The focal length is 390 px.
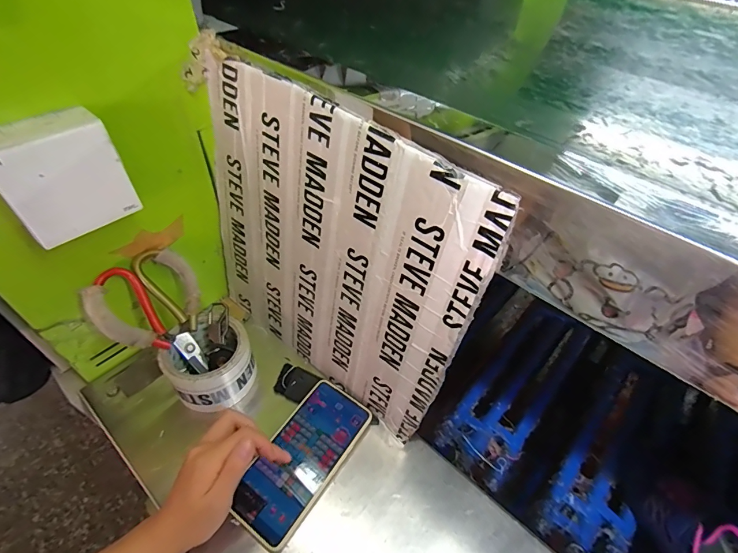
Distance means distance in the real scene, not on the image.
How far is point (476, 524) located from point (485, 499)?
0.028 metres

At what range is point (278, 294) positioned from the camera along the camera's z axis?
497 mm

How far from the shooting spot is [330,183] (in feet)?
1.147

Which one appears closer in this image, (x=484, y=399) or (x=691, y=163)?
(x=691, y=163)

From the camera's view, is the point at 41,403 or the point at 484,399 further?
the point at 41,403

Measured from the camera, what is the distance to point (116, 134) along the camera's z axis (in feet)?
1.225

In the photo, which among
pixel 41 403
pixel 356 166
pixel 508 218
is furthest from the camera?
pixel 41 403

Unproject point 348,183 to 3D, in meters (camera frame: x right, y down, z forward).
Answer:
(-0.017, -0.079, 0.333)

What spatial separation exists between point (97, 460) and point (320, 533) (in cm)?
103.3

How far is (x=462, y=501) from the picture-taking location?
422 millimetres

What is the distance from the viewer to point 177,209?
1.503 feet

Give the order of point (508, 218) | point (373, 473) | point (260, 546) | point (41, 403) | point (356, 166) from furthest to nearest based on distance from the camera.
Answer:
point (41, 403)
point (373, 473)
point (260, 546)
point (356, 166)
point (508, 218)

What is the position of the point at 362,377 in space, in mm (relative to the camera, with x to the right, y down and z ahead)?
(-7, 117, 451)

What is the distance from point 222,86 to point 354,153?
183mm

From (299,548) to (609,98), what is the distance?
513 mm

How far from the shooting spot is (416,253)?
1.041ft

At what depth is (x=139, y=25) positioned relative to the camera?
1.075 feet

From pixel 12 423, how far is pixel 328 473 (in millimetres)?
1301

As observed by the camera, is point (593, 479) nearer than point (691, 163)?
No

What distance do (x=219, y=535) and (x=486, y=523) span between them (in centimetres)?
27.4

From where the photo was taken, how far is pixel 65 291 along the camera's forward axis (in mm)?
412

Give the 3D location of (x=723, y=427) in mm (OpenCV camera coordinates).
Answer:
(487, 207, 530)

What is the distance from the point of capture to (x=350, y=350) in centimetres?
44.3
